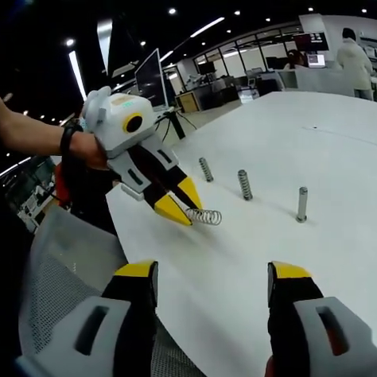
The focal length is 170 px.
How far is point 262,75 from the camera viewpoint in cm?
371.5

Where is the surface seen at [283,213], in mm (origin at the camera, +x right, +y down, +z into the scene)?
(146, 39, 229)

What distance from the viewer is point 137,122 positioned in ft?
0.58

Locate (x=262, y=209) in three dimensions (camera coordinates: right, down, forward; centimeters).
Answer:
(12.0, 3.5, 25.5)

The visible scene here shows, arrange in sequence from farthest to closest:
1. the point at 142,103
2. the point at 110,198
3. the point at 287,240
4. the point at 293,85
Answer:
the point at 293,85, the point at 110,198, the point at 287,240, the point at 142,103

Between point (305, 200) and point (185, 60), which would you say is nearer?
point (305, 200)

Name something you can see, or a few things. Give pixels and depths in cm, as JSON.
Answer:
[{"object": "bare pin", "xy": [302, 204], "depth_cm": 18.4}]

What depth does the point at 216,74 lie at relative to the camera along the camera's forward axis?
466.3cm

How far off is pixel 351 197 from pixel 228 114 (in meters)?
0.72

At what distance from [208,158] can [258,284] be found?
1.199 feet

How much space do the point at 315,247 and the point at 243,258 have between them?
0.10 m

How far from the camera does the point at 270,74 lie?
3.45 metres

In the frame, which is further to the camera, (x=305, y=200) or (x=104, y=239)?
(x=104, y=239)

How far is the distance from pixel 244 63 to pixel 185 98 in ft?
8.18

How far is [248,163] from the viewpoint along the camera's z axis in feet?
1.22

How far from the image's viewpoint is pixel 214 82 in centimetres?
449.5

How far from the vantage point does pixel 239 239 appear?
23.2 centimetres

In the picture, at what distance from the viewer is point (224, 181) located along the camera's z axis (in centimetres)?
35.7
